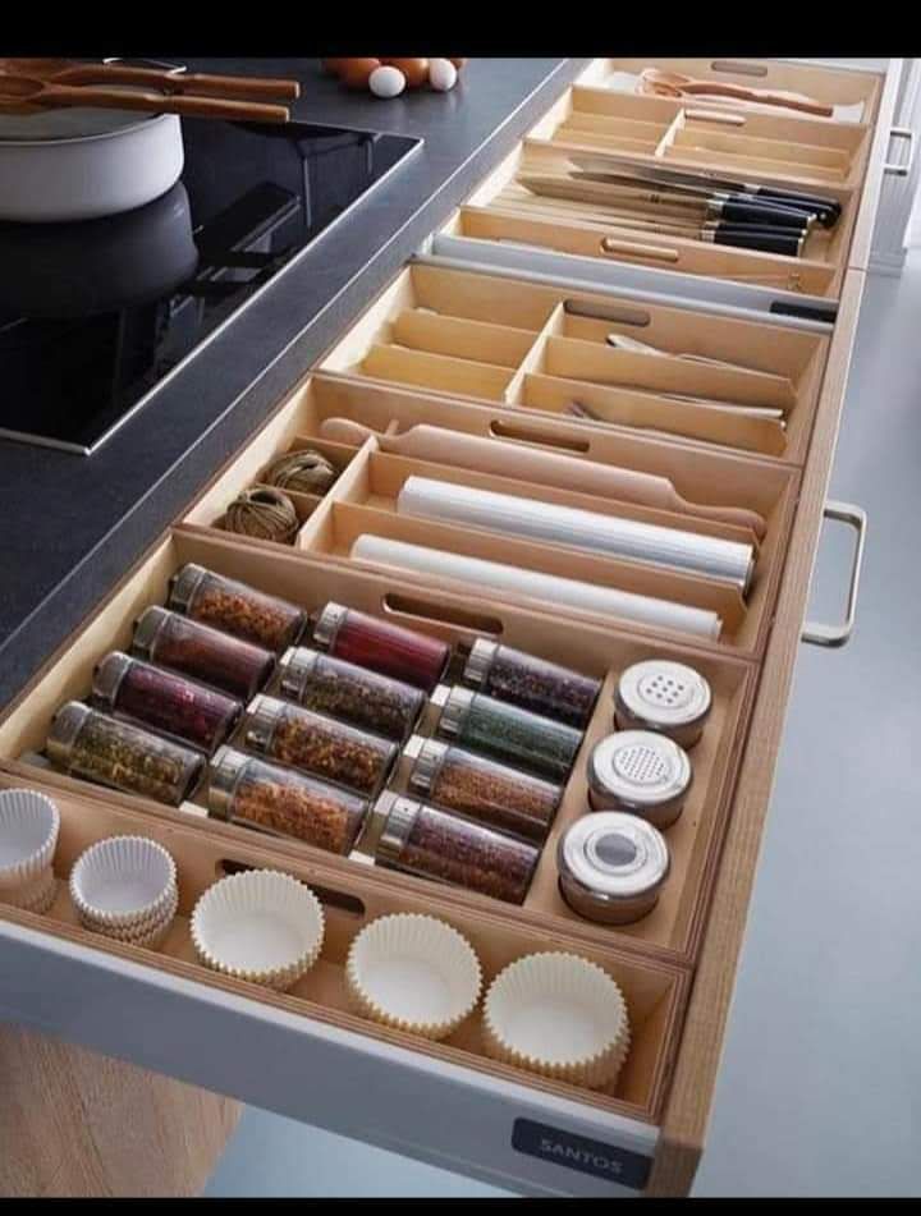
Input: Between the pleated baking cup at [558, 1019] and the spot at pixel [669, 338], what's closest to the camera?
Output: the pleated baking cup at [558, 1019]
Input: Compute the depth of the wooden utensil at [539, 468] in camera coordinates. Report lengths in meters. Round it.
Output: approx. 1.52 meters
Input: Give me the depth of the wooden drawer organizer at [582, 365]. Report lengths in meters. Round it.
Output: approx. 1.70 meters
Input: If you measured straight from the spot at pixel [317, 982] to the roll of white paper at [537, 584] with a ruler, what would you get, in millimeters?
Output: approx. 364 millimeters
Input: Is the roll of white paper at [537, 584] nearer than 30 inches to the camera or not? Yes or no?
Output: no
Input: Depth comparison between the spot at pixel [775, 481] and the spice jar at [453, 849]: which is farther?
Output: the spot at pixel [775, 481]
